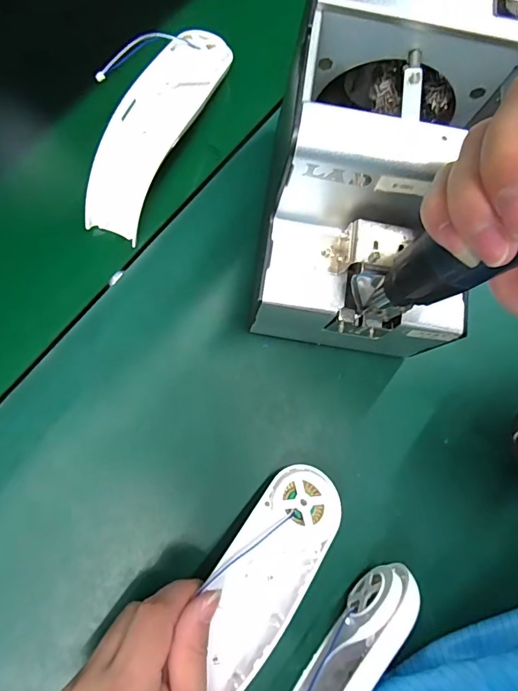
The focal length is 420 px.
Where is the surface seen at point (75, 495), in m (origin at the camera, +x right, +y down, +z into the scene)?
(-0.126, 0.103, 0.290)

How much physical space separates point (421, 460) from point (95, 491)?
0.236 metres

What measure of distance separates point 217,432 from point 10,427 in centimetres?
14.3

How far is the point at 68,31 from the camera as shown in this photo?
67.1 cm

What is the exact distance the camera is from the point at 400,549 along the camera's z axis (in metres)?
0.306

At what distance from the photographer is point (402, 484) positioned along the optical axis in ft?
1.037

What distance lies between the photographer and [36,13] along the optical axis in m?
0.628

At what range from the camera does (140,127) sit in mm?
323

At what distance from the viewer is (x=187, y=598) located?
240mm

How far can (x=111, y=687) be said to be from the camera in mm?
203

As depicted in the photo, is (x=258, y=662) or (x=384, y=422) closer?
(x=258, y=662)

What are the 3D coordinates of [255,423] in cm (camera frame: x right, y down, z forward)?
(-0.3, 5.7, 31.1)

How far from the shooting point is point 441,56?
232 millimetres

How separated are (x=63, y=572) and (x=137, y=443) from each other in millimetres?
94

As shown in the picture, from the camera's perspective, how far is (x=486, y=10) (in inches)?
8.62

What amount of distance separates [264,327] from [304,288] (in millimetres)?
69

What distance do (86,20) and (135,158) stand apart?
1.826ft

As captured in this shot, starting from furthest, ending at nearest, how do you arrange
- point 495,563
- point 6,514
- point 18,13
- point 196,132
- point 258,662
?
1. point 18,13
2. point 196,132
3. point 495,563
4. point 6,514
5. point 258,662

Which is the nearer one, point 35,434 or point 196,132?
point 35,434

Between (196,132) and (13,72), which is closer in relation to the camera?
(196,132)

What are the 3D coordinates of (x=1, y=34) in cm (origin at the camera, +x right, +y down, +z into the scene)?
(-38.0, -45.7, 60.4)

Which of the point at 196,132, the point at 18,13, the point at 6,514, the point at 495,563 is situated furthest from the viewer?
the point at 18,13

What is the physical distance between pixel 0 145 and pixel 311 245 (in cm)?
65.7
